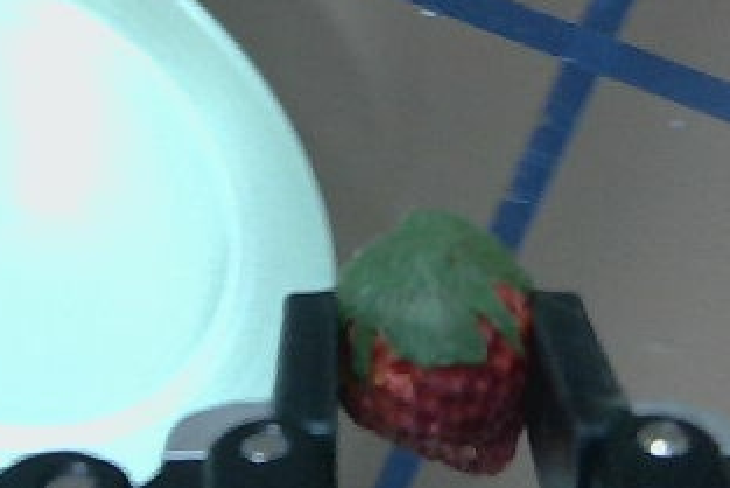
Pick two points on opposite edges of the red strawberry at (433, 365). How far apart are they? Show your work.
Real span ≈ 3.2 cm
Opposite edges: (433, 213), (433, 458)
Apparent span = 458 - 213 = 245 px
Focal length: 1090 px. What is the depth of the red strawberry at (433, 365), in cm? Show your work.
Distance = focal length × real span / apparent span = 1090 × 3.2 / 245 = 14.2 cm
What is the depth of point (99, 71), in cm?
27.2
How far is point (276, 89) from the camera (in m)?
0.279
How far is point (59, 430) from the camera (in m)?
0.314
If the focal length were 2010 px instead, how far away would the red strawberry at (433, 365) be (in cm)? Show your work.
Distance = focal length × real span / apparent span = 2010 × 3.2 / 245 = 26.3 cm
